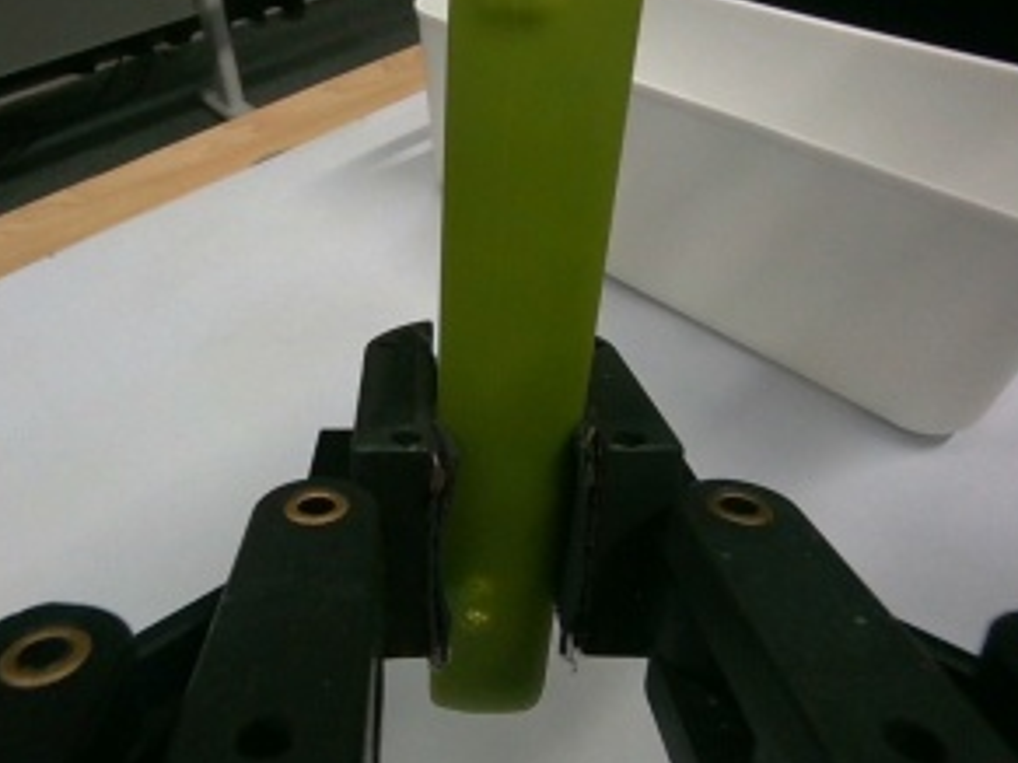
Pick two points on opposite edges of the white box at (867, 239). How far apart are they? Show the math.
Real span ~ 13.3 cm
Opposite edges: (832, 385), (914, 45)
Span in pixels = sqrt((914 - 832)**2 + (385 - 45)**2) = 350 px
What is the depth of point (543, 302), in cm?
7.7
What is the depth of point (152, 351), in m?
0.327
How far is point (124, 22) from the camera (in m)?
1.607
